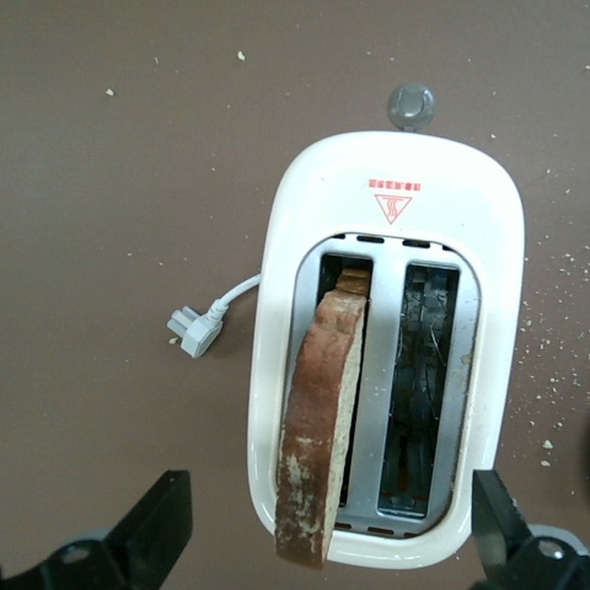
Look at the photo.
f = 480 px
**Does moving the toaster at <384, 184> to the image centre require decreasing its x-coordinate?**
yes

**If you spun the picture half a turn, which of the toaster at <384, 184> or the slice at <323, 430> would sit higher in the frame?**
the slice

